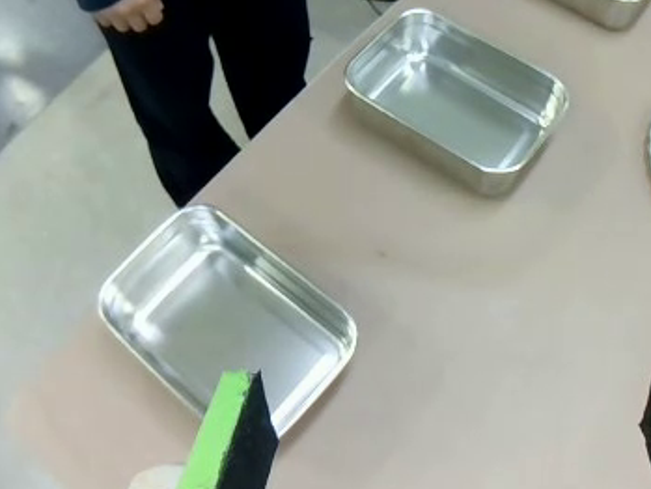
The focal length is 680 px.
(1) From the camera, how far is the surface at (77, 224)?
Solution: 1.683 meters
(2) Please tell me whether the surface at (470, 90) or the surface at (329, 402) is farther from the camera.
Solution: The surface at (470, 90)
(3) How far into the scene is the surface at (92, 99), counting from the camera?
Solution: 1.871 meters
(4) the surface at (92, 420) or the surface at (69, 51) nearer to camera
Solution: The surface at (92, 420)
